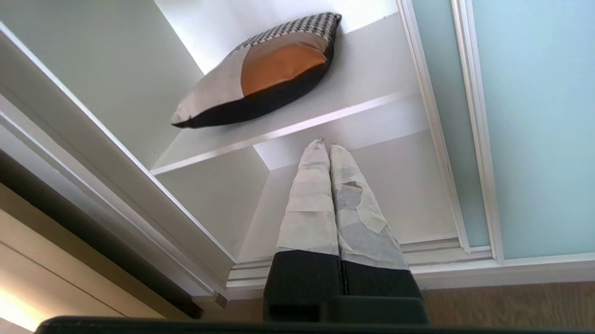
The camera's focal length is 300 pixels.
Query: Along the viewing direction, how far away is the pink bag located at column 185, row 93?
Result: No pink bag in view, so I can't say.
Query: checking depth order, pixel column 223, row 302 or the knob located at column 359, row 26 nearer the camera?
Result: I'd need a view that shows the knob, and this one doesn't.
Query: Depth estimate for the wood floor located at column 511, row 301, please.
Result: 73.0 cm.
